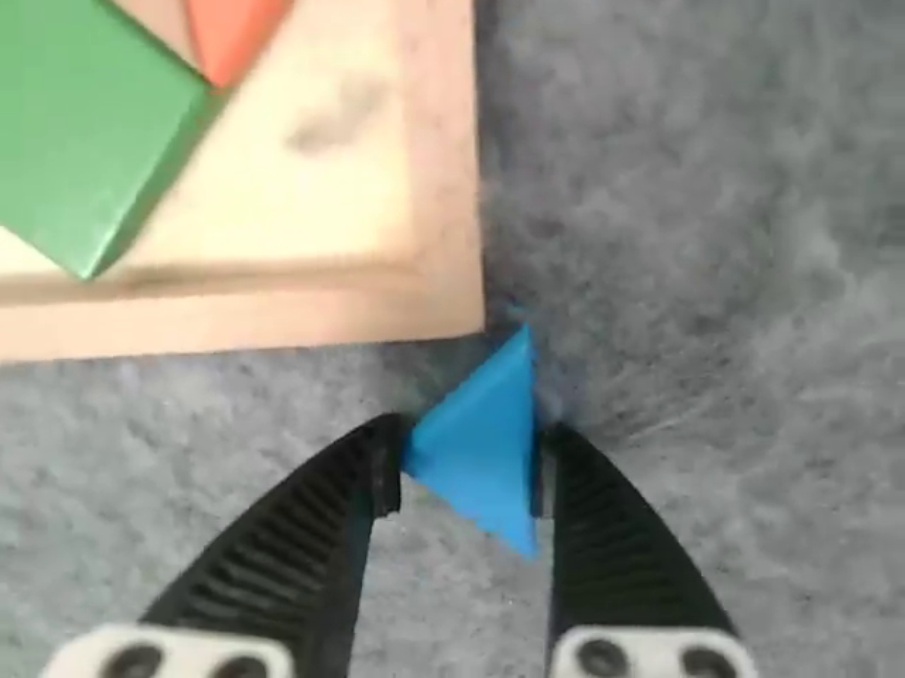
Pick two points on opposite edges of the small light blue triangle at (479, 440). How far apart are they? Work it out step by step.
Real size ≈ 2.4 cm
Edges: (406, 440), (533, 440)
Size in the image = 533 - 406 = 127 px
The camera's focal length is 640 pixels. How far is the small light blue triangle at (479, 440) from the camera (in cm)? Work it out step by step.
Distance = focal length · real size / size in the image = 640 · 2.4 / 127 = 12.1 cm
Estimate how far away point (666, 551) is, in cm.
9.3
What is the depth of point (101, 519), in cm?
14.2
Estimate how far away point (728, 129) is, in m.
0.10
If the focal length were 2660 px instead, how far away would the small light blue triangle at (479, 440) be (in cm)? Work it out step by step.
Distance = focal length · real size / size in the image = 2660 · 2.4 / 127 = 50.3 cm
